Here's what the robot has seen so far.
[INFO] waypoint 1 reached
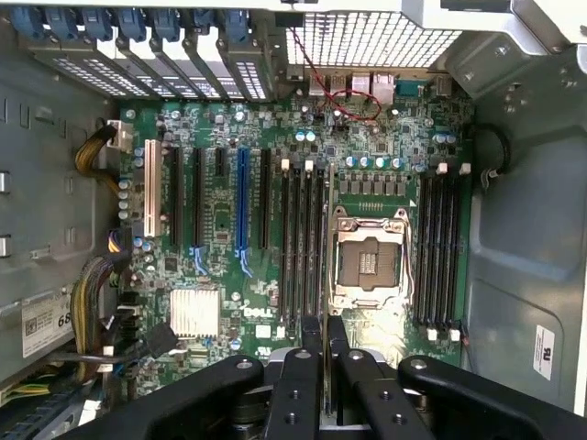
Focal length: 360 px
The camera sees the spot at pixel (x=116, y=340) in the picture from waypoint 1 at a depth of 33 cm.
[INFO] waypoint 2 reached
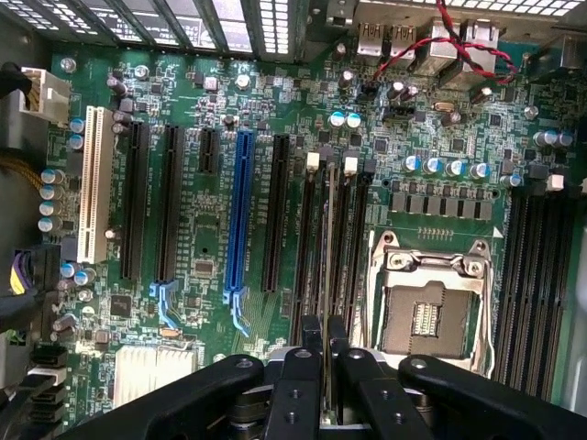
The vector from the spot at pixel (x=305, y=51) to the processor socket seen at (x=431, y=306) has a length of 17 cm.
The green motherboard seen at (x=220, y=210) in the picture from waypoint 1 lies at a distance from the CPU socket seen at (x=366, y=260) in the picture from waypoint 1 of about 14 cm.
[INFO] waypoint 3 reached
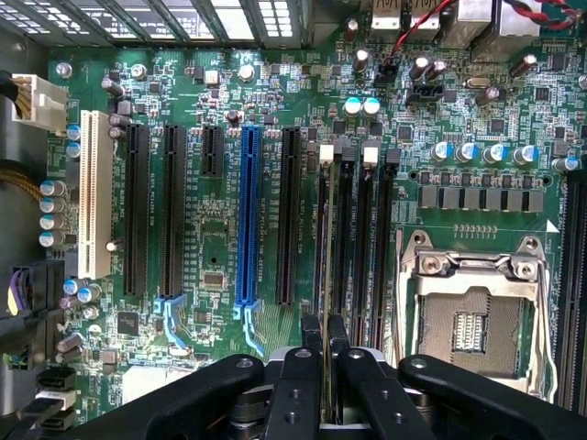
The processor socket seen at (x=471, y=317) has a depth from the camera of 18 cm.
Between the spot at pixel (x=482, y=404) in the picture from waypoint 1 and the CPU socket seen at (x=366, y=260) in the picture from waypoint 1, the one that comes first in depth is the spot at pixel (x=482, y=404) in the picture from waypoint 1.
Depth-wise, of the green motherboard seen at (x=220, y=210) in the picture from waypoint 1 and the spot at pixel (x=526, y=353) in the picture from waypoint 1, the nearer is the spot at pixel (x=526, y=353) in the picture from waypoint 1.
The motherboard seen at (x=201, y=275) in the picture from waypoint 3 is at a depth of 19 cm.
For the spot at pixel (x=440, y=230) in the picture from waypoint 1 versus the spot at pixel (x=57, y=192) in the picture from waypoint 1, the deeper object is the spot at pixel (x=440, y=230) in the picture from waypoint 1.
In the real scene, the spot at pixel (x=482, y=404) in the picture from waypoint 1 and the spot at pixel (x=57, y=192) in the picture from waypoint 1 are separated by 29 cm, point to point.
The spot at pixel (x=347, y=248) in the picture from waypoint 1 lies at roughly 33 cm from the camera.
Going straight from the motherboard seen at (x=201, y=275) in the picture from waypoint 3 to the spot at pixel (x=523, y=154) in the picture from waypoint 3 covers 17 cm.
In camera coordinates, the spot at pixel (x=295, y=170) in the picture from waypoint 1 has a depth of 32 cm.
